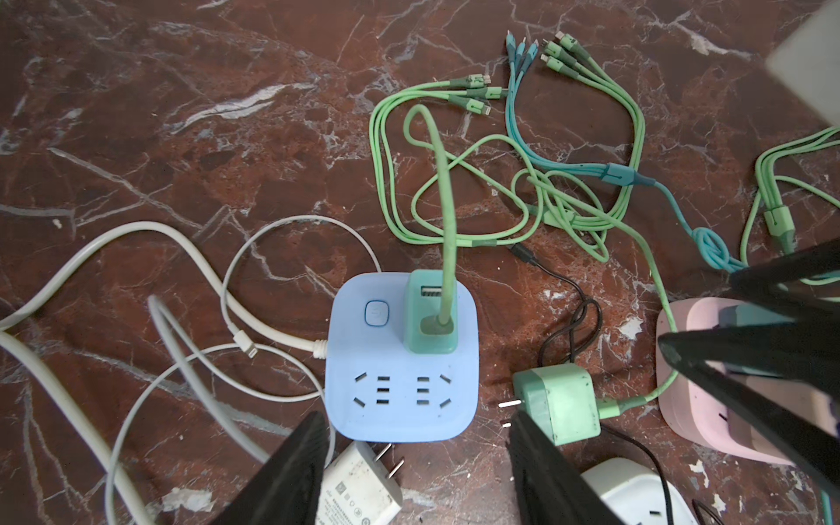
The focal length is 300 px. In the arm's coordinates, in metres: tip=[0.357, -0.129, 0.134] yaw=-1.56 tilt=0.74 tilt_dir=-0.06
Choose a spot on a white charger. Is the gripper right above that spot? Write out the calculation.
White charger: at (360, 498)
Spot straight below the gripper: (405, 390)
Gap right in the image ≈ -0.026 m
Gap up in the image ≈ -0.057 m
Image right, in the arm's axes = (cos(yaw), sin(yaw)) = (cos(-1.56), sin(-1.56)) = (0.011, -1.000)
Image up, in the arm's axes = (-sin(yaw), cos(yaw)) = (1.000, 0.011)
Move = gap right × image right + gap up × image up = -0.026 × (0.011, -1.000) + (-0.057) × (1.000, 0.011) = (-0.057, 0.025) m
Target = tip + move = (0.357, -0.129) + (-0.057, 0.025) = (0.300, -0.104) m
Length of the move = √((-0.057)² + 0.025²) = 0.062 m
Lined up (within 0.02 m)? 0.062 ≥ 0.02, so no
